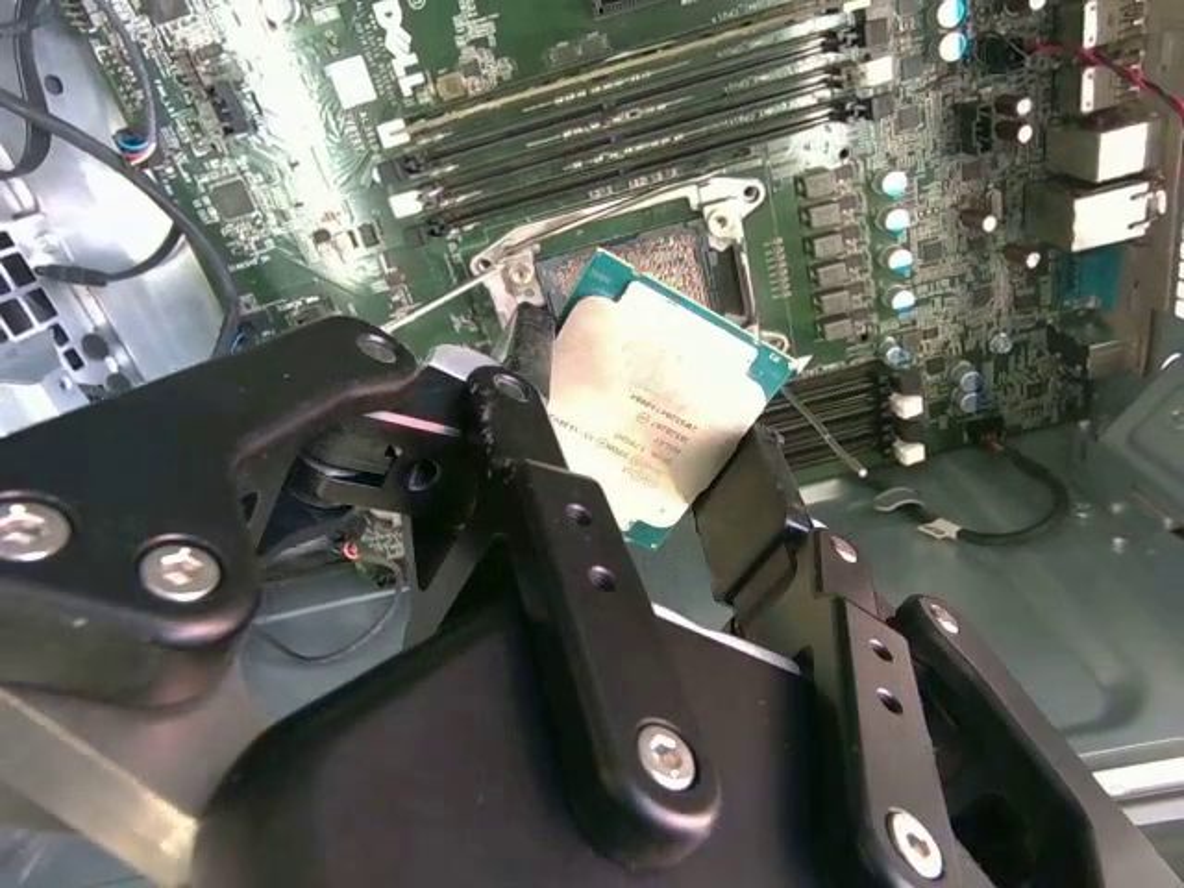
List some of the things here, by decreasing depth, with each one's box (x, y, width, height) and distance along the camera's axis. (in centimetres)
black cable: [33, 224, 150, 63], 25.6 cm
black cable: [890, 438, 181, 110], 24.8 cm
green computer motherboard: [126, 0, 995, 462], 24.6 cm
black cable: [92, 0, 67, 144], 22.4 cm
red wire: [1030, 41, 154, 83], 21.4 cm

